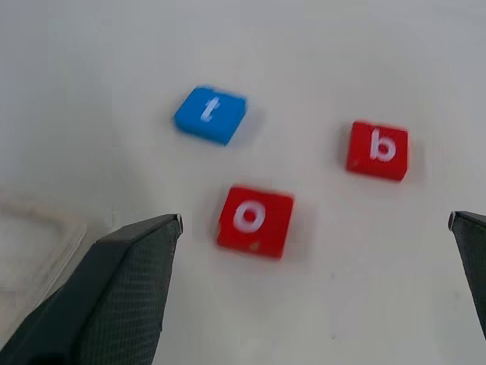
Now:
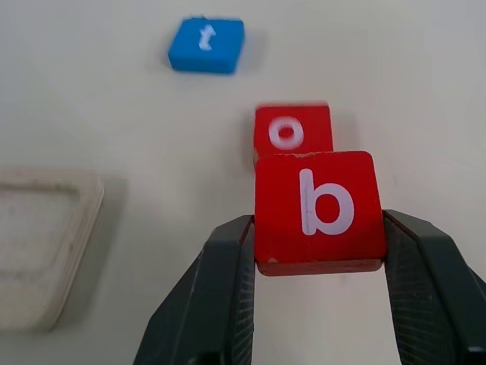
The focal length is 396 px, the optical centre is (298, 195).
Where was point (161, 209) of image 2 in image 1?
hidden
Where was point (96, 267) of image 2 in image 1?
hidden
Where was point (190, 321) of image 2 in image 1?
on the gripper
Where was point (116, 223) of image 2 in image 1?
hidden
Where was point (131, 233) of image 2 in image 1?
hidden
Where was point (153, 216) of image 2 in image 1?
hidden
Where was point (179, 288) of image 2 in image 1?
on the gripper
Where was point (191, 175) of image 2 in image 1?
hidden
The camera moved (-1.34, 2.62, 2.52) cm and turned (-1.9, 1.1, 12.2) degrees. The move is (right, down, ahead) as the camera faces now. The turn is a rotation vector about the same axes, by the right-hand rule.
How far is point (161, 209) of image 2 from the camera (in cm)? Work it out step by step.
Same point in image 1: hidden, so can't triangulate
Depth by eye: about 15.3 cm
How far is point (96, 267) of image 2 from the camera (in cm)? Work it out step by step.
Same point in image 1: hidden, so can't triangulate
Depth by eye: about 14.0 cm
